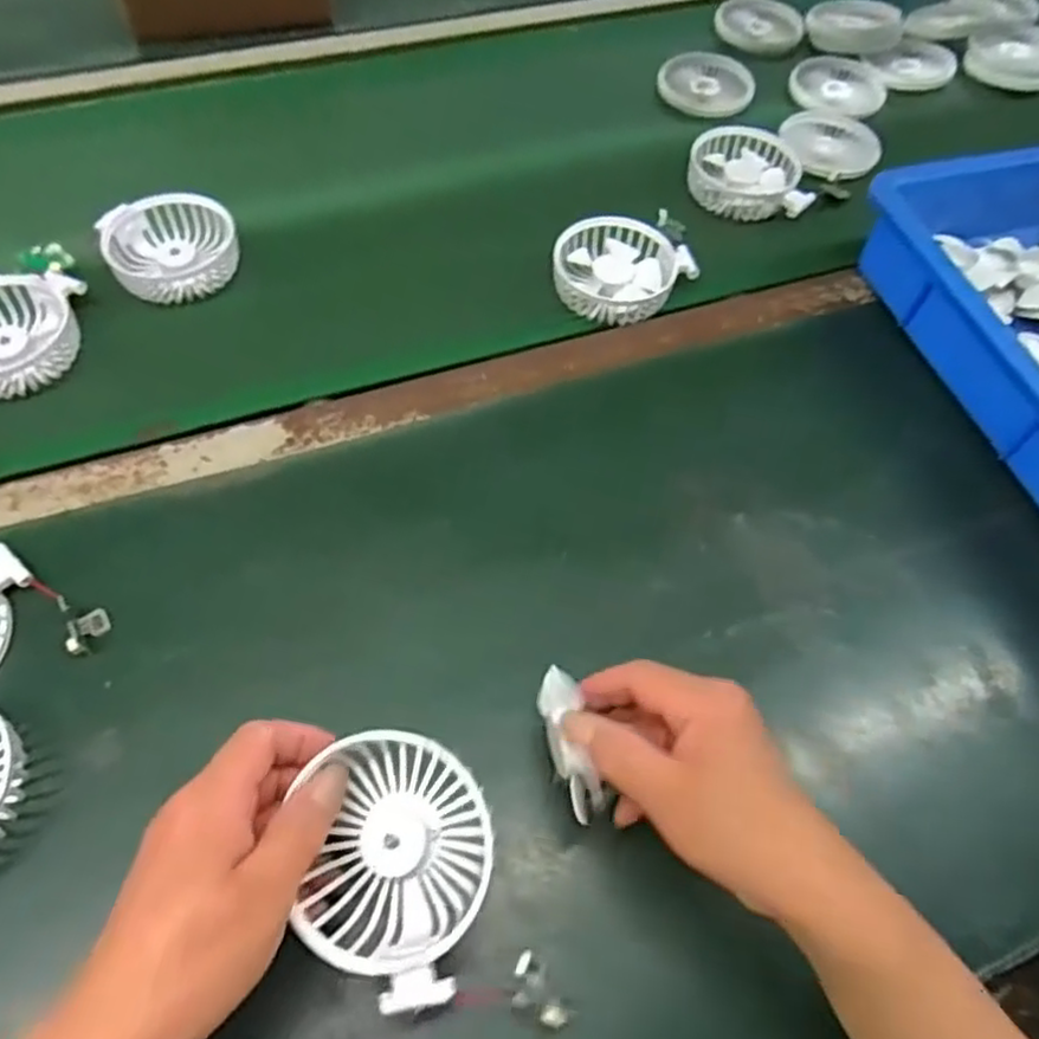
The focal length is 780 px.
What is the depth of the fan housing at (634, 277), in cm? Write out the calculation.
Endpoints: (552, 270), (699, 270)
Physical size ≈ 11.0 cm
Size in the image = 699 - 552 = 147 px
Depth = focal length × physical size / size in the image = 780 × 11.0 / 147 = 58.4 cm
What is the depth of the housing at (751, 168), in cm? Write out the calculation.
Endpoints: (690, 193), (814, 193)
Physical size ≈ 10.5 cm
Size in the image = 814 - 690 = 124 px
Depth = focal length × physical size / size in the image = 780 × 10.5 / 124 = 66.0 cm
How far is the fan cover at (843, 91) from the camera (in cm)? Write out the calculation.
Endpoints: (788, 77), (887, 95)
Physical size ≈ 9.8 cm
Size in the image = √((887 - 788)² + (95 - 77)²) = 101 px
Depth = focal length × physical size / size in the image = 780 × 9.8 / 101 = 75.7 cm
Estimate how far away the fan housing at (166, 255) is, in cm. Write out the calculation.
Endpoints: (98, 247), (239, 247)
Physical size ≈ 10.3 cm
Size in the image = 239 - 98 = 141 px
Depth = focal length × physical size / size in the image = 780 × 10.3 / 141 = 57.0 cm
